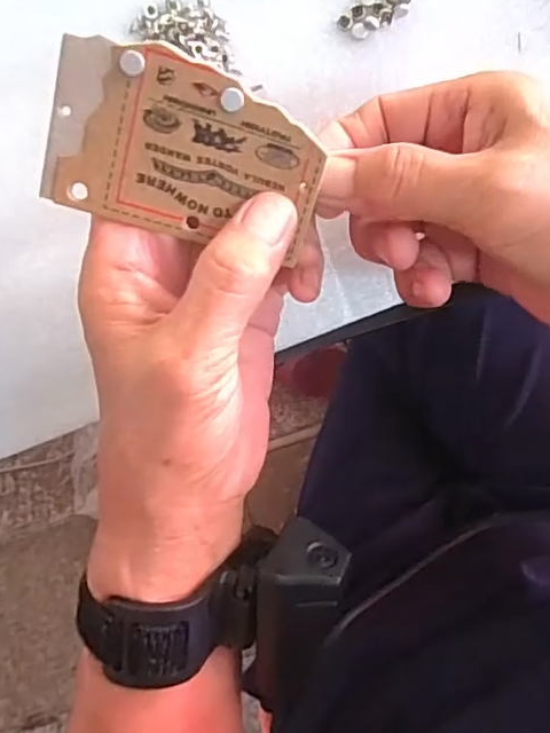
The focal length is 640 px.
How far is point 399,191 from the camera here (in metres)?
0.191

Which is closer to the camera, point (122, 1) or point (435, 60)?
point (435, 60)

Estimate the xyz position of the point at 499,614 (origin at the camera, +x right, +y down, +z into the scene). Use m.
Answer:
(0.117, 0.128, 0.331)

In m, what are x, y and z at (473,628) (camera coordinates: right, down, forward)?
(0.104, 0.135, 0.333)

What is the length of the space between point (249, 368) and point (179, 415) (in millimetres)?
53

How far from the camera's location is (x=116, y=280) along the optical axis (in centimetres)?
21.0

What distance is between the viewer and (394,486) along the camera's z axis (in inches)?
18.04

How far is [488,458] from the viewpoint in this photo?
0.435m

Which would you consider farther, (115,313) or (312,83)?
(312,83)

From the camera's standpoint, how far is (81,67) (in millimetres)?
195

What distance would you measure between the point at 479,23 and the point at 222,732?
317 mm

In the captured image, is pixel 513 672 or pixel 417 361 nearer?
pixel 513 672

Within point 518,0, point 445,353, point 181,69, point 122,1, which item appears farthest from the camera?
point 445,353

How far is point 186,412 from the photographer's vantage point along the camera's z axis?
0.654 feet

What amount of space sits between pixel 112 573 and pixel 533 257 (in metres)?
0.175

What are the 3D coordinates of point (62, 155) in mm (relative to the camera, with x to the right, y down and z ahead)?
(-66, -67, 206)

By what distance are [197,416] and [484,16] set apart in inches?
8.22

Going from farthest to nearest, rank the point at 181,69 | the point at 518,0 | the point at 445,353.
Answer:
the point at 445,353, the point at 518,0, the point at 181,69

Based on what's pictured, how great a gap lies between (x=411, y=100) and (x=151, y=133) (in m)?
0.087

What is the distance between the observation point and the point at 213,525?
23.7cm

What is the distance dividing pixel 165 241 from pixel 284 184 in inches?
1.80

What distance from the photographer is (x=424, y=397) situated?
450mm

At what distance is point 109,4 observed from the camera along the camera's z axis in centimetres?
29.4
